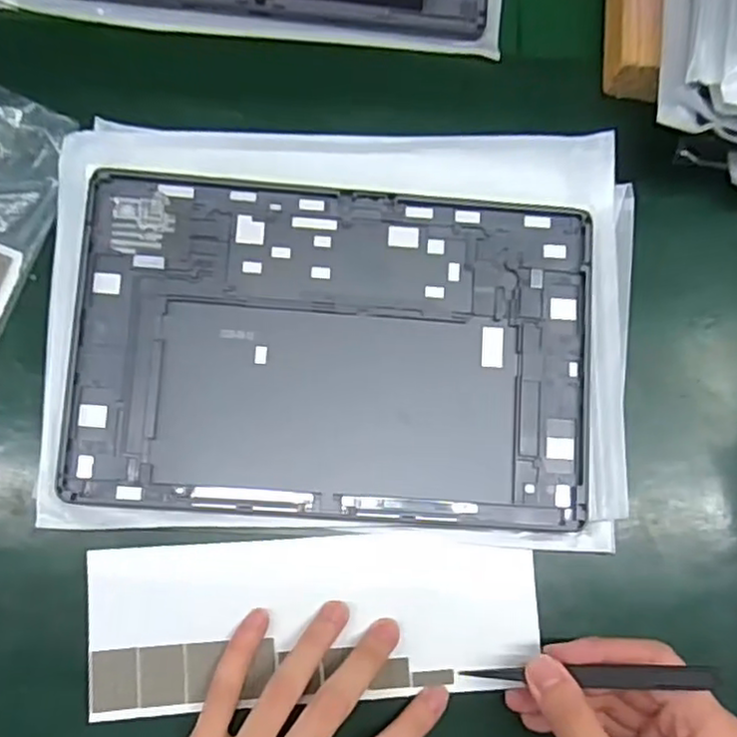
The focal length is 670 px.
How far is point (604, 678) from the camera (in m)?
0.305
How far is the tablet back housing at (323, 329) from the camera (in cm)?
33.8
